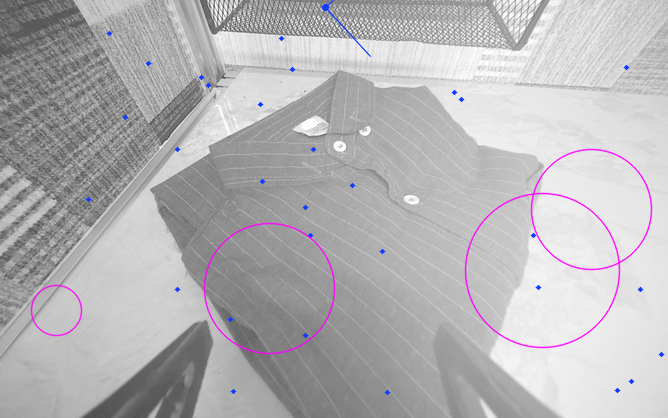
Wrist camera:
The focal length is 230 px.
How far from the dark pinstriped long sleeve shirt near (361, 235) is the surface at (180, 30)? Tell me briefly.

Looks like 0.423 meters.

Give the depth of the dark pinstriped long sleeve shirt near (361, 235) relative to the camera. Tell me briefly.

Maybe 0.164 meters.

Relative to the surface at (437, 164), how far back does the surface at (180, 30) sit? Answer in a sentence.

The surface at (180, 30) is 0.165 meters farther back.

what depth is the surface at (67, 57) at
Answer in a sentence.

It's 0.229 meters away.

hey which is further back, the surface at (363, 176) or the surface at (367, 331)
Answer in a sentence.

The surface at (363, 176) is further away.

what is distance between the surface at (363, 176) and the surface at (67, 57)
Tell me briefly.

Somewhere around 0.308 meters.

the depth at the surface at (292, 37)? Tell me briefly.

About 0.377 meters from the camera.

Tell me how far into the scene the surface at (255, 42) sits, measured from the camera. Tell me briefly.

0.391 meters or so.

